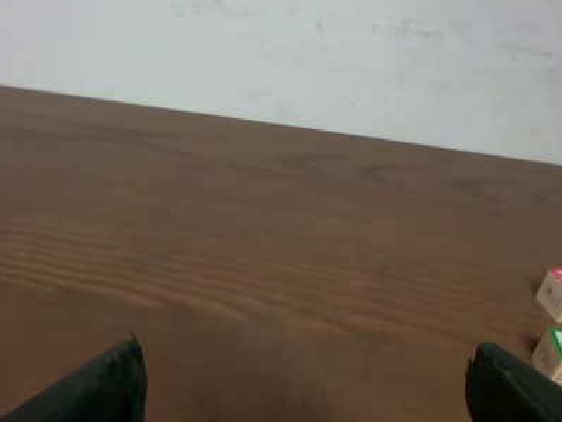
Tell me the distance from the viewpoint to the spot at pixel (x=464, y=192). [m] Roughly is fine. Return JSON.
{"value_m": 0.51}
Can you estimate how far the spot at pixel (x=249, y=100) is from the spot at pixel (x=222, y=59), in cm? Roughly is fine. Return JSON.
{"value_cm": 6}
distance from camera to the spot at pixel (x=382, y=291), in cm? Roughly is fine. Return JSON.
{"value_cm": 36}
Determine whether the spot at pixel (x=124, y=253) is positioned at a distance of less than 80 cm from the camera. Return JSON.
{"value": true}
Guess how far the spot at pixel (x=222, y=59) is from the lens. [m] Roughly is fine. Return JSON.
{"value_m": 0.58}
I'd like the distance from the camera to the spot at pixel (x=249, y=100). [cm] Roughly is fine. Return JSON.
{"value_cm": 60}
